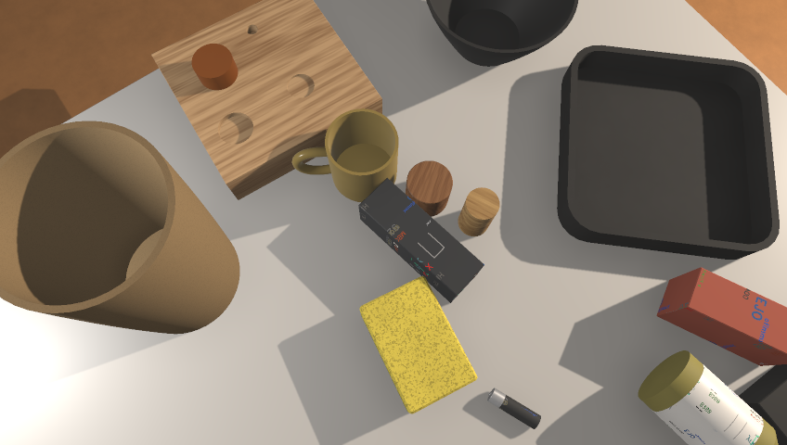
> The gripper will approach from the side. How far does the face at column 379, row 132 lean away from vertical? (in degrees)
0
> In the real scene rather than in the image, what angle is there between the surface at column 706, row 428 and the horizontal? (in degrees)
38
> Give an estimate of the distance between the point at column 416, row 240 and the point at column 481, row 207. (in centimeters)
7.0
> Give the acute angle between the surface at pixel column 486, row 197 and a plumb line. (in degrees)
90
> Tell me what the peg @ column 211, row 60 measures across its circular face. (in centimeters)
4.1
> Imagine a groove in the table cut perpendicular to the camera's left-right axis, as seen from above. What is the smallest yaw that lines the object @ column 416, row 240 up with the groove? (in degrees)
49
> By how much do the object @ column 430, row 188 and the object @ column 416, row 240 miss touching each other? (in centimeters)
0.4
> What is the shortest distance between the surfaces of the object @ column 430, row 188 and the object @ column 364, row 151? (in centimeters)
1.5
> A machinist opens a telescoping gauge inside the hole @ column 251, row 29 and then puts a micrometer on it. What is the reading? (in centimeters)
1.3
